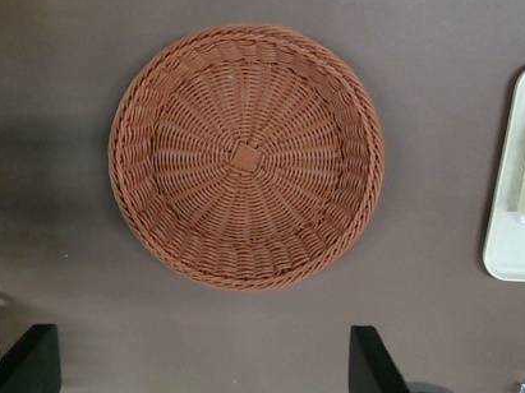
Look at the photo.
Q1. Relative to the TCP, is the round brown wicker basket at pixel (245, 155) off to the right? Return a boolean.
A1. True

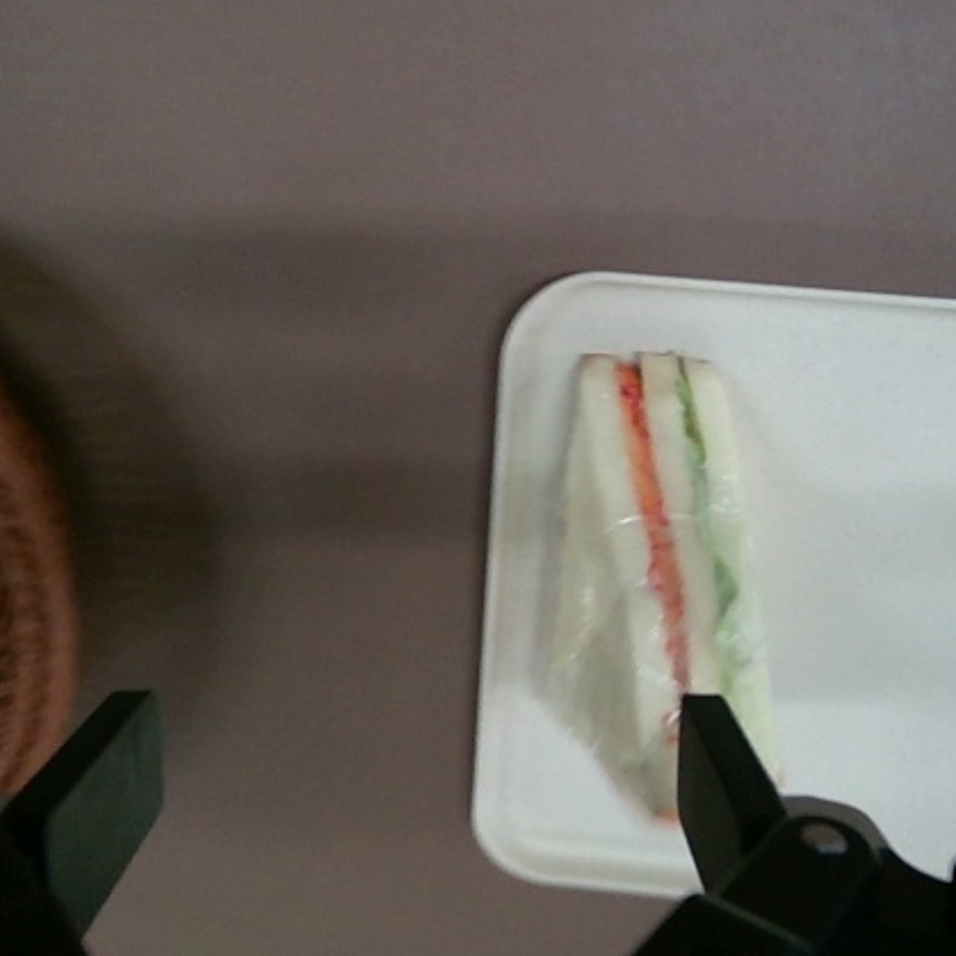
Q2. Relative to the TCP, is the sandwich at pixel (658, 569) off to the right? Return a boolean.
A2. True

